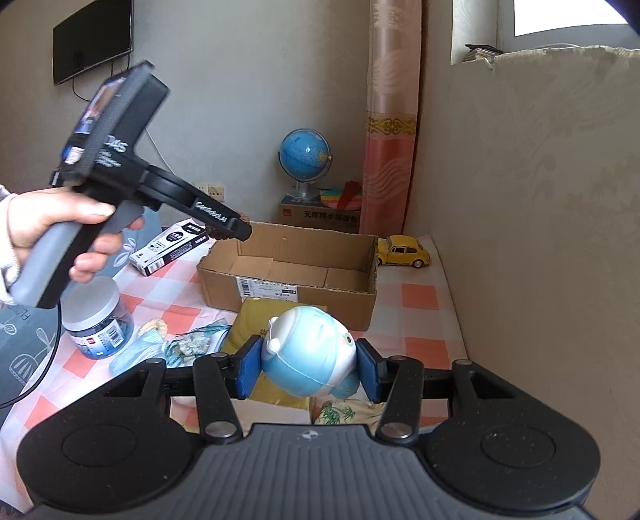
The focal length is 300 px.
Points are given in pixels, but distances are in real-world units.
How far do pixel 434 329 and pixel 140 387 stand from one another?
0.37 metres

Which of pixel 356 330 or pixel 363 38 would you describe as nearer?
pixel 356 330

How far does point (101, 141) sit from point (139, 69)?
0.05 meters

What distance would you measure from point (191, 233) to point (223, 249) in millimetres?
157

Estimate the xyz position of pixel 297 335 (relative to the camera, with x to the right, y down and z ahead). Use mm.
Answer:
(-6, 24, 117)

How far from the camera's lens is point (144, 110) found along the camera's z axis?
0.524ft

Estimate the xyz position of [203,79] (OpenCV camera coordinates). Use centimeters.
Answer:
(-49.9, -90.5, 109.4)

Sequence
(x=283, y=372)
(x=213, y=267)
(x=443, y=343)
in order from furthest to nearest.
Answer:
(x=213, y=267), (x=443, y=343), (x=283, y=372)

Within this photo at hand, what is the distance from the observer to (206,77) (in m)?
1.09

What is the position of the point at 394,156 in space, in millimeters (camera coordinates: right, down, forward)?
(248, -356, 821)

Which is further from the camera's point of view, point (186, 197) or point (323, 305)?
point (323, 305)

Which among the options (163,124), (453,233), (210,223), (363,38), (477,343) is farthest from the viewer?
(163,124)

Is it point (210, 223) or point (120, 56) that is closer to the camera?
point (210, 223)

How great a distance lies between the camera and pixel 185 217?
1557 mm

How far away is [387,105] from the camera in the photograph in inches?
28.61

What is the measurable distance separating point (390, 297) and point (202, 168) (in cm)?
128.6

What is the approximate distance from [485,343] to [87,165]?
1.314 ft

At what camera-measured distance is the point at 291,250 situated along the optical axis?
47.7 centimetres

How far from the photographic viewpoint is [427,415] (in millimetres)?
271

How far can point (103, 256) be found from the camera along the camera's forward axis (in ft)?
0.61

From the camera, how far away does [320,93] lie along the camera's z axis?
3.574 feet

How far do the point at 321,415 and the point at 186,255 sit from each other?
40.3 cm

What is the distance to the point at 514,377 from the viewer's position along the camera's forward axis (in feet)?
0.72
